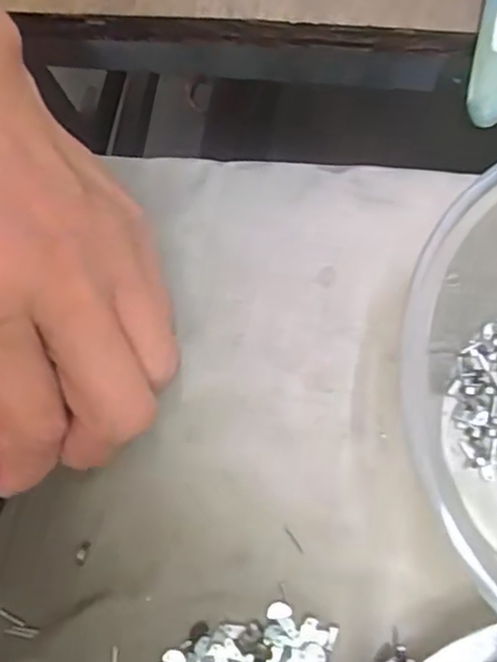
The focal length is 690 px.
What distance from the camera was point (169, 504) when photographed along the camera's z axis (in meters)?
0.22

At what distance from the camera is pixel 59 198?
0.607ft

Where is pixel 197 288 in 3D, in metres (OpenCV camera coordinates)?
(-0.018, -0.015, 0.241)

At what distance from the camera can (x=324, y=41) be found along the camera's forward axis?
0.25m

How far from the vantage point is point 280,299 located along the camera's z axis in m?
0.24

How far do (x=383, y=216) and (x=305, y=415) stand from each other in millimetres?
81

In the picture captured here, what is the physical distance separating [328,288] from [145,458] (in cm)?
8.4

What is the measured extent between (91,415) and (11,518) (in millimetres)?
72

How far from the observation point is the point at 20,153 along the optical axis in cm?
18.9

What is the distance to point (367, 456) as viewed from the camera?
0.746ft

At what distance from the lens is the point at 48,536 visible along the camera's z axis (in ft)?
0.74

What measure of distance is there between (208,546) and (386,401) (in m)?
0.07

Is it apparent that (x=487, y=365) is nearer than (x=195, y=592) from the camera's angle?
No

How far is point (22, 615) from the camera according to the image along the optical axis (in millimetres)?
218

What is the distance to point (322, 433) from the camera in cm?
22.7

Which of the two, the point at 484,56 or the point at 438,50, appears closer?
the point at 484,56

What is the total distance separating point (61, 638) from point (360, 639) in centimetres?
8.8

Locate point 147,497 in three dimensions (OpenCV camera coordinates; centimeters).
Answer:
(-3.2, 5.2, 22.4)

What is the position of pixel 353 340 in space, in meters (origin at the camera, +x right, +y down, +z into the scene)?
(0.036, 0.003, 0.237)

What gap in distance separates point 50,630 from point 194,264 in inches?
4.81
